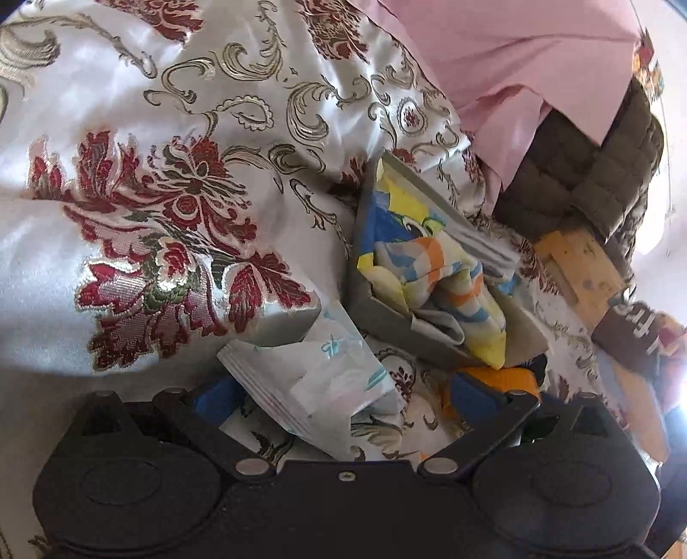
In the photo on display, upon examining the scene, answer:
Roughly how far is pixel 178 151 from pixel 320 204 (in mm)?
150

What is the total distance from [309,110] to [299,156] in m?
0.071

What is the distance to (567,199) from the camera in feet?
1.965

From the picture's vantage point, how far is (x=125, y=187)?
5.08 inches

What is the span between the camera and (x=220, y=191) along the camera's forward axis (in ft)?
0.620

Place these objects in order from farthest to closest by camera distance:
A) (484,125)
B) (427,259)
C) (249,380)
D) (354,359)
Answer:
(484,125), (427,259), (354,359), (249,380)

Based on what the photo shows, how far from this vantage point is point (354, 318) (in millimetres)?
231

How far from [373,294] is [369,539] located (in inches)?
7.41

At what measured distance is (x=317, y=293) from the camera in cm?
20.7

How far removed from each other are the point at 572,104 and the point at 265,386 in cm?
85.7

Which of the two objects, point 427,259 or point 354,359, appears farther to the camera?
point 427,259

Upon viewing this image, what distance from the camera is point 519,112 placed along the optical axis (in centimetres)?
56.1

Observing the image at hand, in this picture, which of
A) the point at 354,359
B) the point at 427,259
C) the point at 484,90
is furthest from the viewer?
the point at 484,90

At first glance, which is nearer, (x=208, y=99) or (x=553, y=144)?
(x=208, y=99)

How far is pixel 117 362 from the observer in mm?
85

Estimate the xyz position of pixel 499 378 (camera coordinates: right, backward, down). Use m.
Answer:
(0.131, -0.250, 0.070)

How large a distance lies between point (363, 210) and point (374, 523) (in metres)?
0.261

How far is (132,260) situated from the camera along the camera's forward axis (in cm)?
8.3

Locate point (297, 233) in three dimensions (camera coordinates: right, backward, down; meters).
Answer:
(-0.039, -0.245, -0.050)

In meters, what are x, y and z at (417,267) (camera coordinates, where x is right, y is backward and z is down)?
(0.048, -0.217, -0.021)

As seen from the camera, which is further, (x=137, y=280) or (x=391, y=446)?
(x=391, y=446)

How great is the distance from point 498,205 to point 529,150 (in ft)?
0.553

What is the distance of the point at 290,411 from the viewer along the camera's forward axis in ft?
0.373
